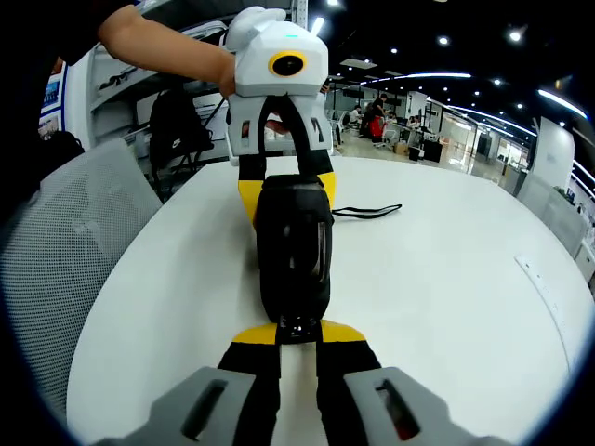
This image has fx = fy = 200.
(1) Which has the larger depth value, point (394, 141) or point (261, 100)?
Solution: Point (394, 141)
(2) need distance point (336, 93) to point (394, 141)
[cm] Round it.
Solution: ~225 centimeters
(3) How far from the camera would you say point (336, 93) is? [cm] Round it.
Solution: ~447 centimeters
